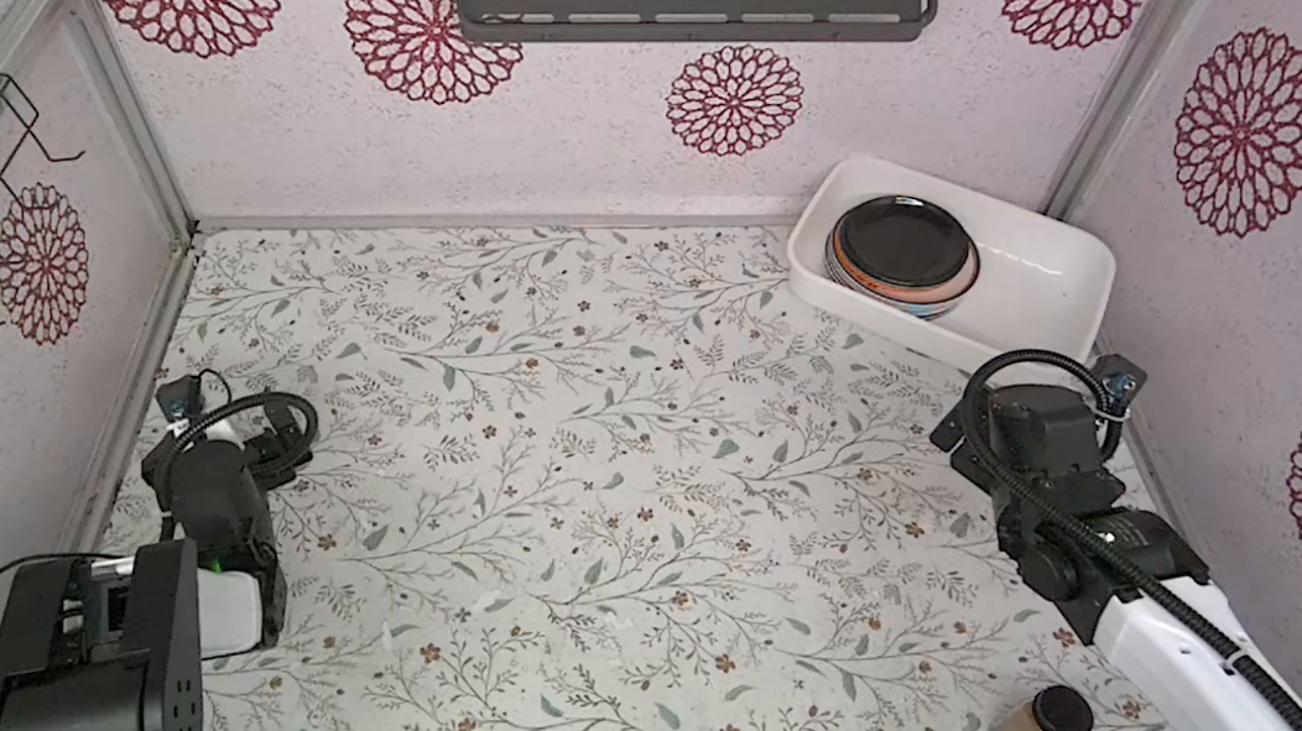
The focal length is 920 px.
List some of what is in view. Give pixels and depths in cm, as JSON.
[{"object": "black plastic plate", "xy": [902, 239], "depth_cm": 113.9}, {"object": "orange plastic plate", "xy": [969, 270], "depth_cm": 111.9}]
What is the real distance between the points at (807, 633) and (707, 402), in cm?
27.9
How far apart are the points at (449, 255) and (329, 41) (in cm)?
30.2
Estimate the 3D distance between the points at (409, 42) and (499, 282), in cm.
31.2
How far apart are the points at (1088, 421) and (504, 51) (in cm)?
75.5
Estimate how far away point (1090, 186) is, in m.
1.207
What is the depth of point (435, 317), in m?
1.141
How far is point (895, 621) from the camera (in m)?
0.899
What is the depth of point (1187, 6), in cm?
101.3
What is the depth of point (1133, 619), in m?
0.531
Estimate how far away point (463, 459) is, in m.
1.012
